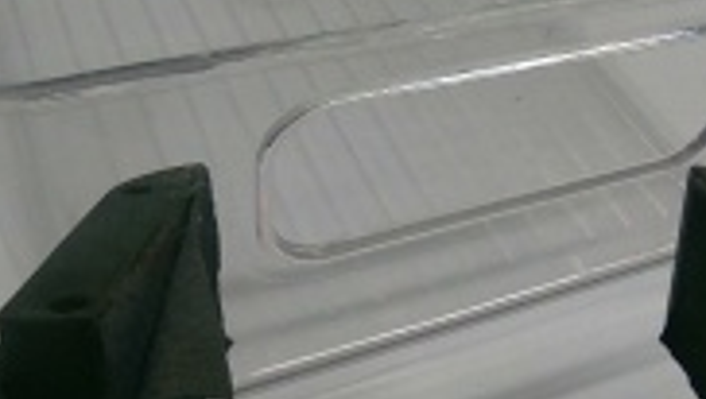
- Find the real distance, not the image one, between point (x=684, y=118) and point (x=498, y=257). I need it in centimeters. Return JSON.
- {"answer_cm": 7.7}
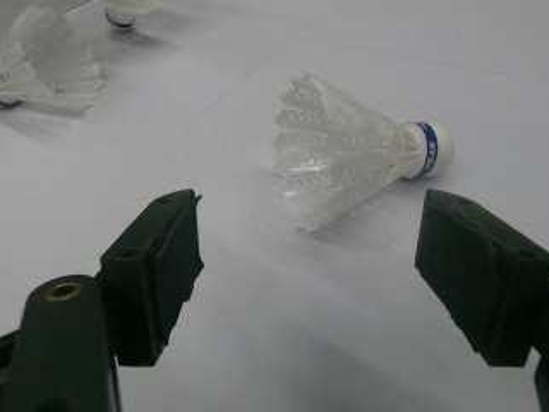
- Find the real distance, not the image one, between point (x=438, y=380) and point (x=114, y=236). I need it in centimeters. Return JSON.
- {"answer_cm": 14.4}
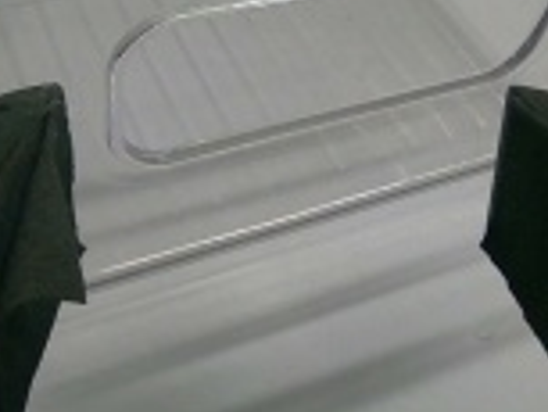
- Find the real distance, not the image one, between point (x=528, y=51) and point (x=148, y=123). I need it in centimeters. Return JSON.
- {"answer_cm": 8.6}
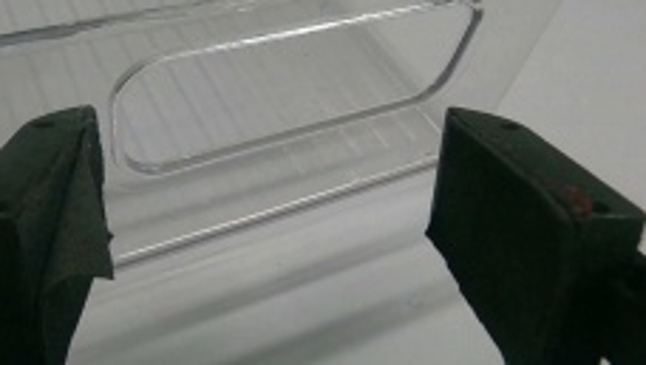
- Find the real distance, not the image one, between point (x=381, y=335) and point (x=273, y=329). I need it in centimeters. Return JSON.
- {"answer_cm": 2.8}
